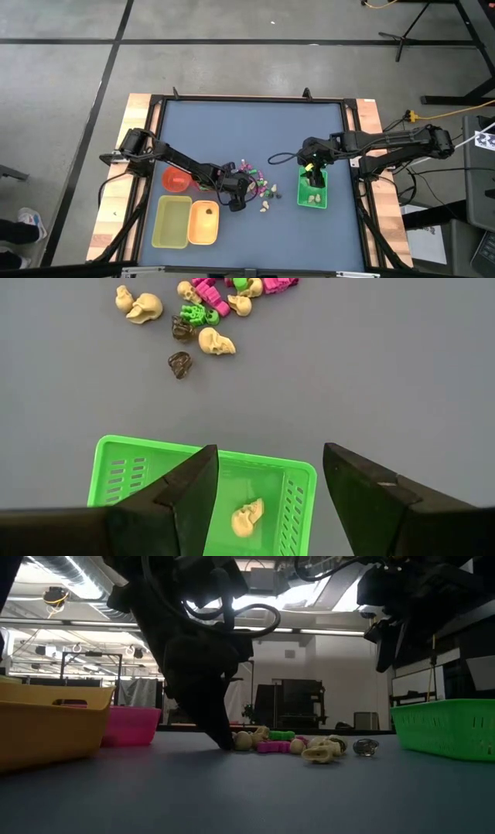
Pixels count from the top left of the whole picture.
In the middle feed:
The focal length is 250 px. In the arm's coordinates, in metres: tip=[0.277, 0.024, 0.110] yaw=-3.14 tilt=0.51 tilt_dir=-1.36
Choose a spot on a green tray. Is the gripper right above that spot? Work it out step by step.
Green tray: pixel (123, 463)
Spot straight below the gripper: (271, 455)
Error right in the picture ≈ -0.116 m
Error up in the picture ≈ -0.008 m
Picture right, in the arm's axes = (cos(yaw), sin(yaw)) = (cos(-3.14), sin(-3.14)) = (-1.000, -0.002)
Picture up, in the arm's axes = (-sin(yaw), cos(yaw)) = (0.002, -1.000)
Move = error right * picture right + error up * picture up = -0.116 * (-1.000, -0.002) + (-0.008) * (0.002, -1.000) = (0.116, 0.008) m
New position = tip + move = (0.277, 0.024) + (0.116, 0.008) = (0.393, 0.032) m
Length of the move = sqrt(0.116^2 + 0.008^2) = 0.116 m
Lined up (within 0.02 m)? 0.116 >= 0.02, so no
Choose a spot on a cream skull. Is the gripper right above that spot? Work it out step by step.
Cream skull: pixel (245, 514)
Spot straight below the gripper: (271, 455)
Error right in the picture ≈ -0.022 m
Error up in the picture ≈ -0.047 m
Picture right, in the arm's axes = (cos(yaw), sin(yaw)) = (cos(-3.14), sin(-3.14)) = (-1.000, -0.002)
Picture up, in the arm's axes = (-sin(yaw), cos(yaw)) = (0.002, -1.000)
Move = error right * picture right + error up * picture up = -0.022 * (-1.000, -0.002) + (-0.047) * (0.002, -1.000) = (0.022, 0.047) m
New position = tip + move = (0.277, 0.024) + (0.022, 0.047) = (0.299, 0.071) m
Length of the move = sqrt(0.022^2 + 0.047^2) = 0.052 m
Lined up (within 0.02 m)? 0.052 >= 0.02, so no
